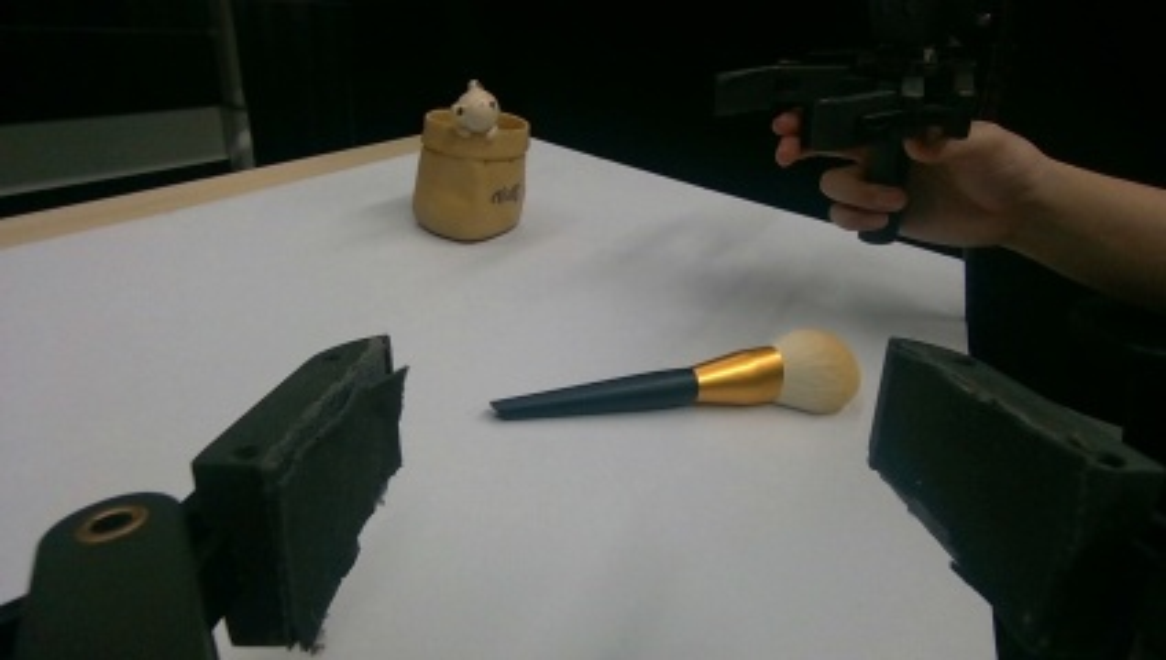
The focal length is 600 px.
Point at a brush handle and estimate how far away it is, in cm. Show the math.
Location: (653, 391)
Opposite edges: (496, 410), (695, 385)
Size in the image = sqrt((695 - 496)^2 + (410 - 385)^2) = 201 px
Real size ≈ 9.6 cm
Depth = focal length * real size / size in the image = 600 * 9.6 / 201 = 28.7 cm
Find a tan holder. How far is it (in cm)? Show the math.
Location: (471, 166)
Opposite edges: (418, 171), (522, 181)
Size in the image = sqrt((522 - 418)^2 + (181 - 171)^2) = 104 px
Real size ≈ 7.2 cm
Depth = focal length * real size / size in the image = 600 * 7.2 / 104 = 41.5 cm
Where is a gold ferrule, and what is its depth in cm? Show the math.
Location: (738, 378)
Opposite edges: (697, 375), (782, 375)
Size in the image = 782 - 697 = 85 px
Real size ≈ 4.4 cm
Depth = focal length * real size / size in the image = 600 * 4.4 / 85 = 31.1 cm
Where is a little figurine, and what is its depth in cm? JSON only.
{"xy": [474, 108], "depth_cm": 37.6}
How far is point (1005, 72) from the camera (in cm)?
31.2
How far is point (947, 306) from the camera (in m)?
0.462
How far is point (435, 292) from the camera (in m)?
0.359
